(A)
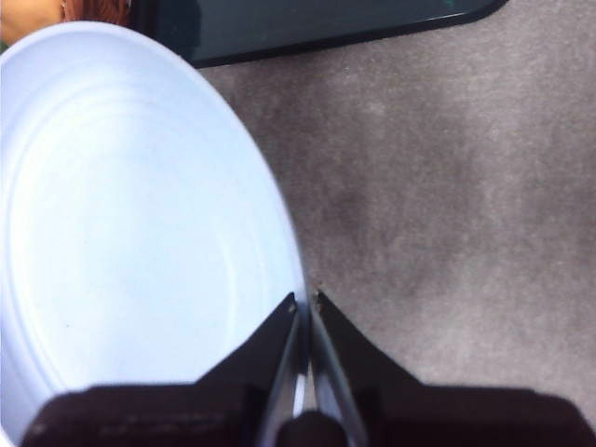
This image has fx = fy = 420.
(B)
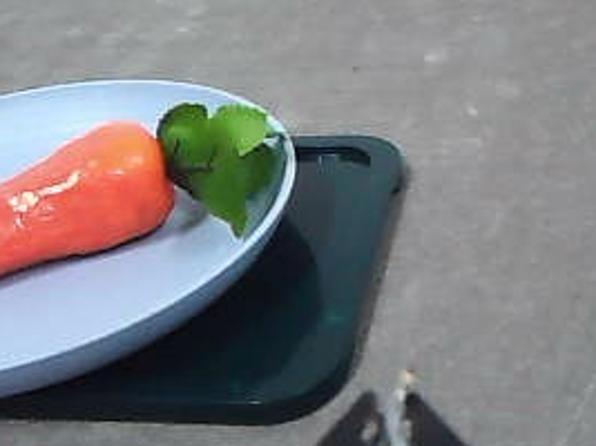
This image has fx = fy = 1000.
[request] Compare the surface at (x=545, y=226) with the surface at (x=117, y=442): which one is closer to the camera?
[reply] the surface at (x=117, y=442)
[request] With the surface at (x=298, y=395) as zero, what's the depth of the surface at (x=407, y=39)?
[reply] 22.1cm
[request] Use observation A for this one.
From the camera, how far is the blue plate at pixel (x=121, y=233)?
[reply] 17.9cm
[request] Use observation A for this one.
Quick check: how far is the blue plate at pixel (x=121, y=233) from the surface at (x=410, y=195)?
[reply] 13.5cm
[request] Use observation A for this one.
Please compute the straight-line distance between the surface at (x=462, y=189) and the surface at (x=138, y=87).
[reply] 14.5cm
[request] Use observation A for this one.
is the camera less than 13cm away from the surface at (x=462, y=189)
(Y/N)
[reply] N
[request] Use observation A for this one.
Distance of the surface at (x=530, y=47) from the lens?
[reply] 18.7cm
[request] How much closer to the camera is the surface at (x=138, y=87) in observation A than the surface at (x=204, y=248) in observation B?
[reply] 21.0cm
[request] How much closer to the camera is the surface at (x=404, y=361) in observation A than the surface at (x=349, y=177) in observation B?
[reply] 19.6cm
